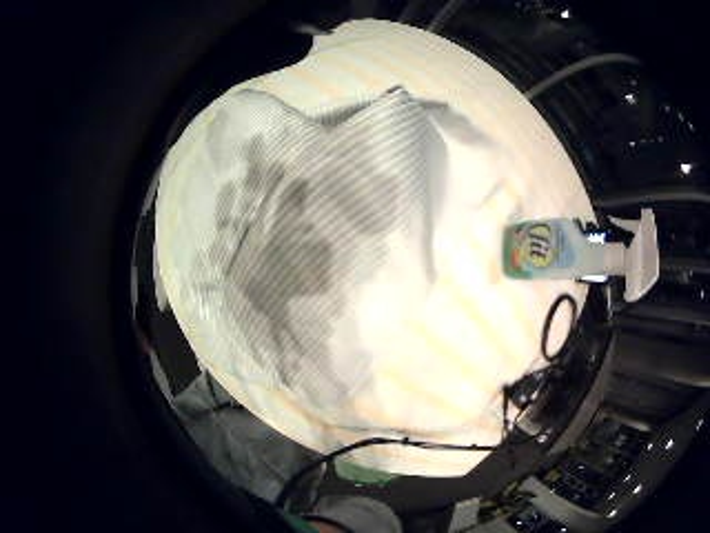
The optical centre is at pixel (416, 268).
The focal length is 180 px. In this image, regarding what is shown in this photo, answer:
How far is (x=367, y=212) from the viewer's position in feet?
0.597

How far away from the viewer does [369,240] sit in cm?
18.6

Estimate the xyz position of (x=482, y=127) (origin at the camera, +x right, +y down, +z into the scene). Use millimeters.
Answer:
(113, -241, 235)

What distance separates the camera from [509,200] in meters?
0.250

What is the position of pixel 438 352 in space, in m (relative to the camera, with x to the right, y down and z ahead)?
(0.029, 0.110, 0.224)

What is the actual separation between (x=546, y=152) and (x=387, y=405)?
1.938ft

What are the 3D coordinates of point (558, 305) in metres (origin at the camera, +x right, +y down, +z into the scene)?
(0.296, 0.077, 0.299)

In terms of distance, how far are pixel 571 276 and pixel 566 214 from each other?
0.256m

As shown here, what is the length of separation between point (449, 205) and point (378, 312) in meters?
0.154

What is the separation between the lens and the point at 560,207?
0.990 ft

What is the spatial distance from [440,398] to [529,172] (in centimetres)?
42.3

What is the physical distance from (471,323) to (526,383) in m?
0.223

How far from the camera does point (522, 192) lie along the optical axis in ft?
0.855

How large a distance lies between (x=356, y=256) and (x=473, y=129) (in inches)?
10.56

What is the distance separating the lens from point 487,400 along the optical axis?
266 millimetres

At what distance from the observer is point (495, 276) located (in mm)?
247

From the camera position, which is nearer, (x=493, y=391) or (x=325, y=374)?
(x=325, y=374)

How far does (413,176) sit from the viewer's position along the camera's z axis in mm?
199

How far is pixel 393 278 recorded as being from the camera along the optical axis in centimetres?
19.8

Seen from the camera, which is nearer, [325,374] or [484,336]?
[325,374]
